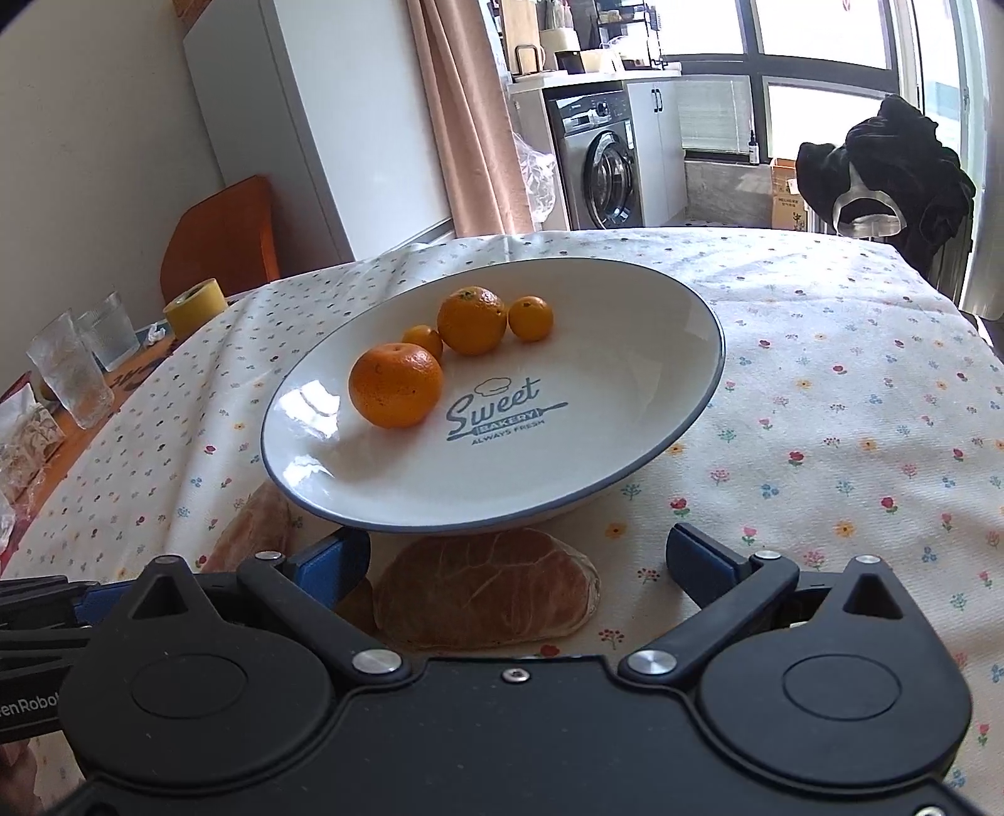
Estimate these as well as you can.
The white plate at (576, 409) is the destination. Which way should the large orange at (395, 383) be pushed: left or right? right
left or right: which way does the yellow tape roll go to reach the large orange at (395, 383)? right
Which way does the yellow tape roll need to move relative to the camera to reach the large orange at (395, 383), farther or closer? closer
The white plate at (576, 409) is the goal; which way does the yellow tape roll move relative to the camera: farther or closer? closer
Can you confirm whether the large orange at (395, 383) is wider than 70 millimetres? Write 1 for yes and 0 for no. 0
